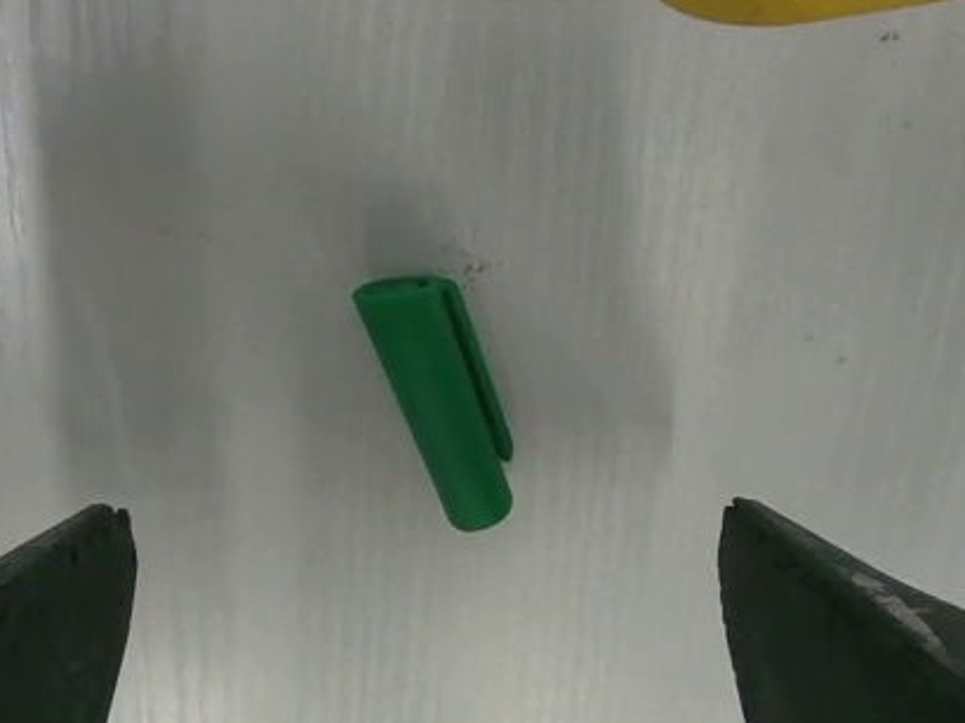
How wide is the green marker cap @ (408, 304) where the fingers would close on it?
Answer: 1.5 cm.
